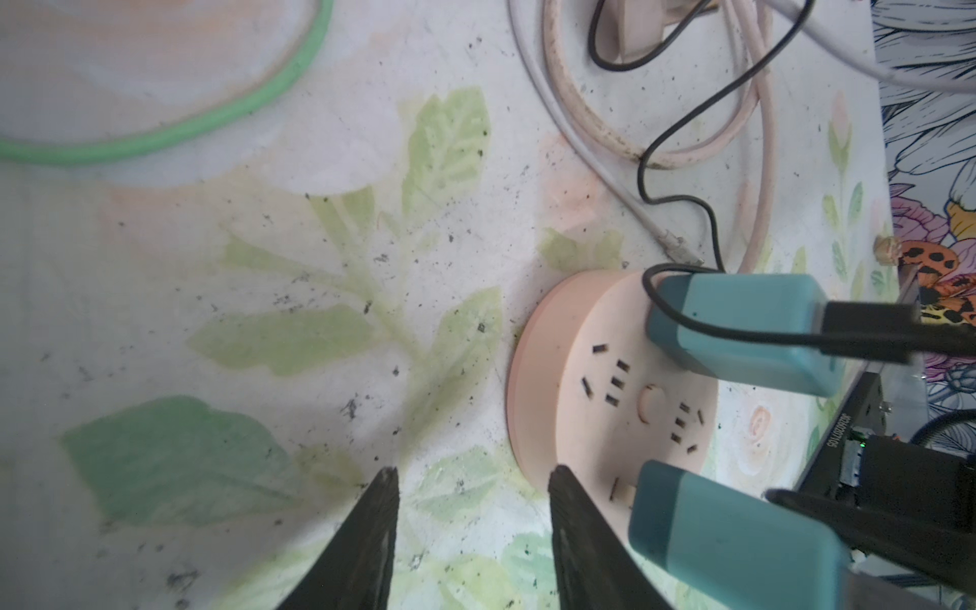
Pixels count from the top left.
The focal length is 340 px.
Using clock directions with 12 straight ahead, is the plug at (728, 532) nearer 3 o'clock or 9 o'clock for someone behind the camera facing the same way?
3 o'clock
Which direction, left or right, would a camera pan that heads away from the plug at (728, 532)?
left
